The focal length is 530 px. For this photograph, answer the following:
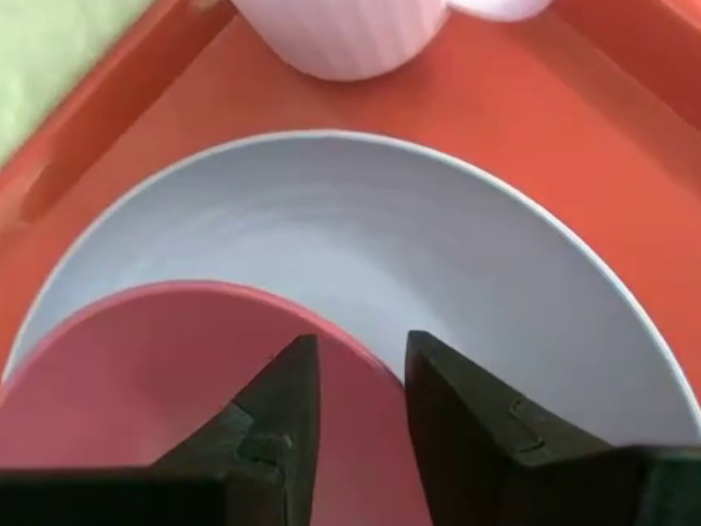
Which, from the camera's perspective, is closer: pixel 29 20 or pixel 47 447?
pixel 47 447

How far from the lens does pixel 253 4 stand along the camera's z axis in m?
0.15

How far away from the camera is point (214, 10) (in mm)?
232

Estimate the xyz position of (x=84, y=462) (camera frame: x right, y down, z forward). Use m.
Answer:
(-0.082, 0.062, 0.156)

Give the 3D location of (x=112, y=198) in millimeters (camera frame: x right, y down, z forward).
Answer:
(-112, -31, 240)

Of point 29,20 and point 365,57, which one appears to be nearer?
point 365,57

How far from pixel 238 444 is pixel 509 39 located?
0.19m

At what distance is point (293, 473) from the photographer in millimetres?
66

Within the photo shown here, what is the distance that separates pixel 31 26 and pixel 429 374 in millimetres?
289

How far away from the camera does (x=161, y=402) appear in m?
0.15

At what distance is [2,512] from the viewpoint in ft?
0.11

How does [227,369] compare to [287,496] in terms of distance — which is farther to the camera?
[227,369]

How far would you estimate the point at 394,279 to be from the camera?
0.20 m

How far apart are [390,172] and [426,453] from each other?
0.357 feet

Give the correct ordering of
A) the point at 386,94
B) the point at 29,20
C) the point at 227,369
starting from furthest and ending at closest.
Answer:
1. the point at 29,20
2. the point at 386,94
3. the point at 227,369

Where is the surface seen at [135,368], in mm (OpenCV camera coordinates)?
(-62, 31, 147)

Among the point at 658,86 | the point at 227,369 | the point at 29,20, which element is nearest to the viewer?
the point at 227,369

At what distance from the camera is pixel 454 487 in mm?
77

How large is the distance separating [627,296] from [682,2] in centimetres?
9.8

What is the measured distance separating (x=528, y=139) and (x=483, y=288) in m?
0.06

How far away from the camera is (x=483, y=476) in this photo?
2.64 inches

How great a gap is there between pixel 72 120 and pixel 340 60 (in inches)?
5.33

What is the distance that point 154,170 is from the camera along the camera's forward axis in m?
0.24
